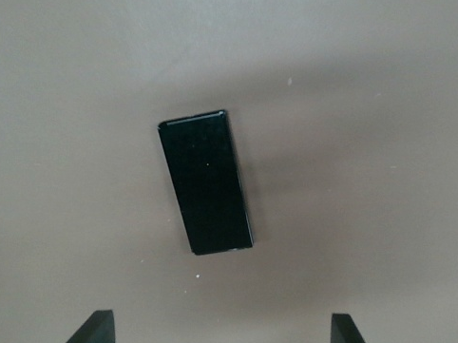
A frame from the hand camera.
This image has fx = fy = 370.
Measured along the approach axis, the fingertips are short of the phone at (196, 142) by 8.9 in.
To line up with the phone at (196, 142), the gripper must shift left.
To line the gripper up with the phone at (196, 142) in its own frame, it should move 1.7 in to the left and 3.2 in up.
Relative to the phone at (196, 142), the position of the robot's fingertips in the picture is lower.
